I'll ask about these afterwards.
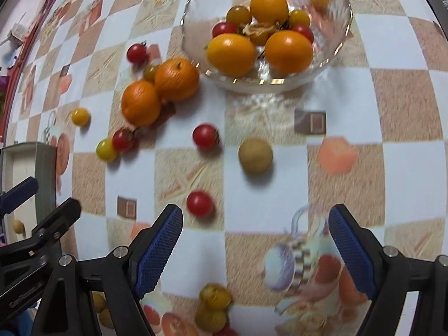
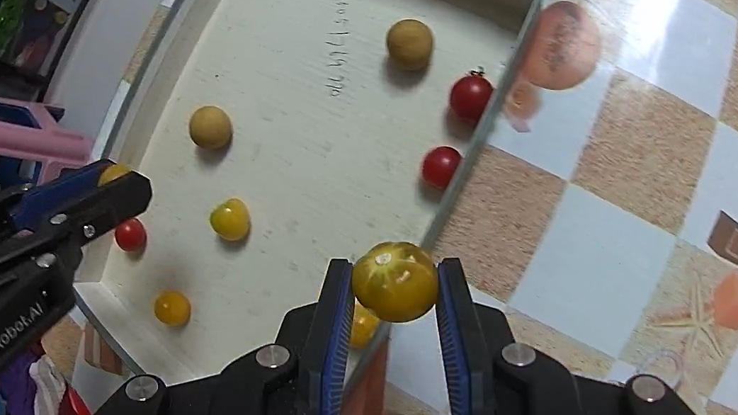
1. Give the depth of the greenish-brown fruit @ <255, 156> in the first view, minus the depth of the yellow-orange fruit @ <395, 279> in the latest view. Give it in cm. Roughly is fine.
4
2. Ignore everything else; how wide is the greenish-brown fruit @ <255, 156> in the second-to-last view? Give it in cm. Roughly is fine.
2
